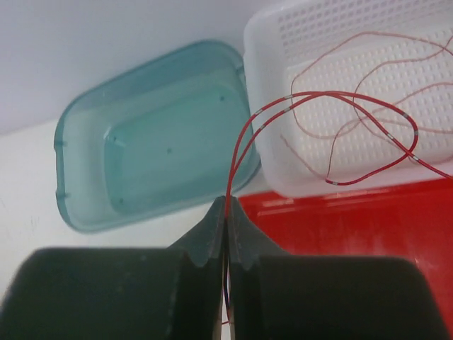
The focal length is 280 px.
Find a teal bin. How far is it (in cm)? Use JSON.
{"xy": [145, 142], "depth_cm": 53.2}
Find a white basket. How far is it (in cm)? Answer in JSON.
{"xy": [288, 35], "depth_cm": 40.9}
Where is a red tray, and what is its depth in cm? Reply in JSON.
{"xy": [405, 221], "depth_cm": 35.7}
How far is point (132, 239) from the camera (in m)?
0.495
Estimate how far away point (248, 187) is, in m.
0.376
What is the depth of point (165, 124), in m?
0.523
